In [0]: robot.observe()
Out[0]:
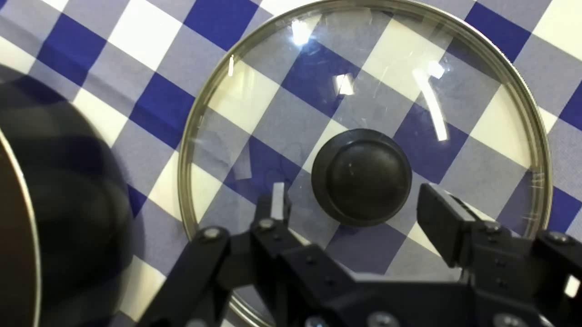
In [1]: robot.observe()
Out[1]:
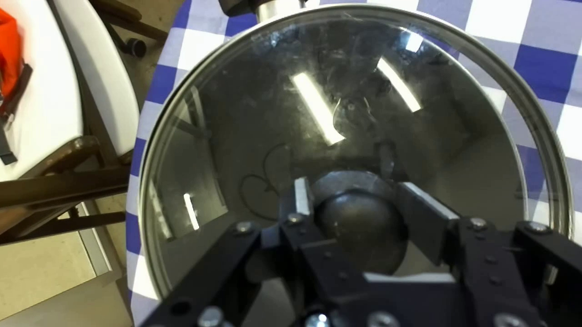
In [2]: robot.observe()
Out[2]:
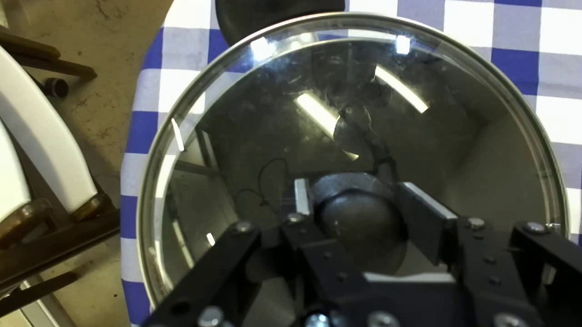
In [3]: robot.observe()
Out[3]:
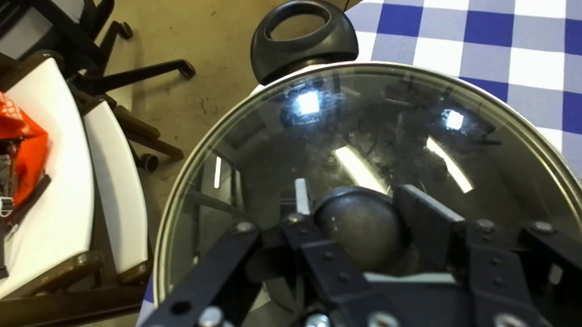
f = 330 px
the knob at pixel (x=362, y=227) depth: 5.9 inches
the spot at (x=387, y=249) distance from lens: 5.7 inches
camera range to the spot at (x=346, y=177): 8.4 inches
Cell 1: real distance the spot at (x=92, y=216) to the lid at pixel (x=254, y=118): 38.4 inches
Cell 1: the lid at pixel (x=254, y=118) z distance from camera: 8.3 inches
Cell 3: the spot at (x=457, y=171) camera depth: 8.2 inches
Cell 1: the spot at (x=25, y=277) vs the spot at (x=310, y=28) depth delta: 36.5 inches
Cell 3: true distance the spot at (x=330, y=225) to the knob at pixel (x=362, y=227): 0.6 inches
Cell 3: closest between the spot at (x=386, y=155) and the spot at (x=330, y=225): the spot at (x=330, y=225)
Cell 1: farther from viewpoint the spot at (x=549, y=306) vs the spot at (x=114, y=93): the spot at (x=114, y=93)
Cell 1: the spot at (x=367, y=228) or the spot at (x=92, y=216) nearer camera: the spot at (x=367, y=228)
